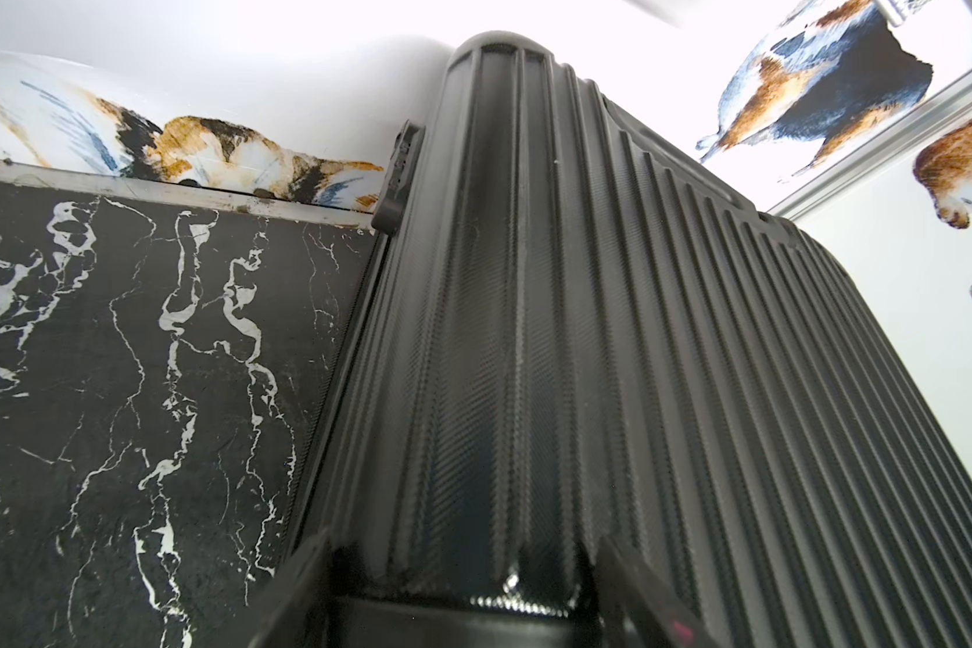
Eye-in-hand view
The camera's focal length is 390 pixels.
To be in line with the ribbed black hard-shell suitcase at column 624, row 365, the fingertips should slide 55mm right.
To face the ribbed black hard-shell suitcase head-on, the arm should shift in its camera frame up.
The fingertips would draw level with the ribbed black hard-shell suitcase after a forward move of 58mm.
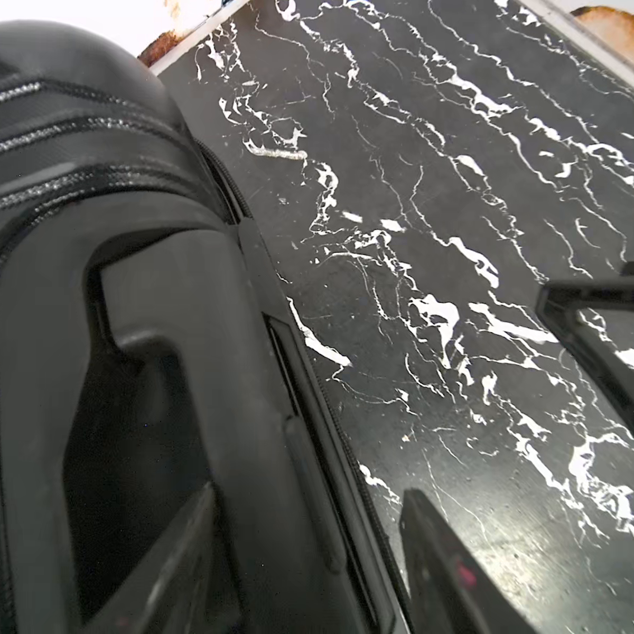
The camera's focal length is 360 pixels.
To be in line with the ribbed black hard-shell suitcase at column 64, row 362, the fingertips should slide 65mm left.
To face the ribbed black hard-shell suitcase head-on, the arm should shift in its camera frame up.
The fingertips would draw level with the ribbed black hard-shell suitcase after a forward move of 14mm.
